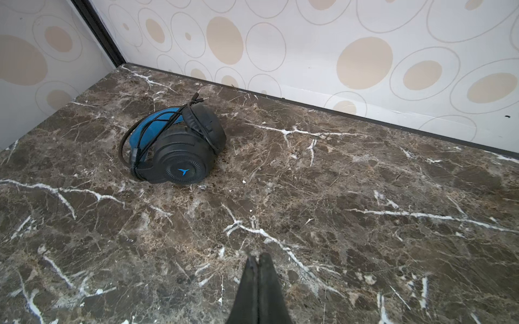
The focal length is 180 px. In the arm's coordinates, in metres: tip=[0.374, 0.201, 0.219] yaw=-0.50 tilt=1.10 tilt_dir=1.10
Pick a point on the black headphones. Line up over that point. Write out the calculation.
Black headphones: at (188, 146)
Spot straight below the gripper: (264, 288)
Gap right in the image ~ -0.116 m
Gap up in the image ~ 0.173 m
Image right, in the arm's axes = (cos(yaw), sin(yaw)) = (cos(-0.50), sin(-0.50)) = (0.878, -0.479)
Image up, in the arm's axes = (-sin(yaw), cos(yaw)) = (0.479, 0.878)
Move = gap right * image right + gap up * image up = -0.116 * (0.878, -0.479) + 0.173 * (0.479, 0.878) = (-0.019, 0.207) m
New position = tip + move = (0.374, 0.201) + (-0.019, 0.207) = (0.355, 0.408) m
Distance to move = sqrt((-0.019)**2 + 0.207**2) = 0.208 m
Lined up before the move (within 0.02 m)? 0.208 >= 0.02, so no
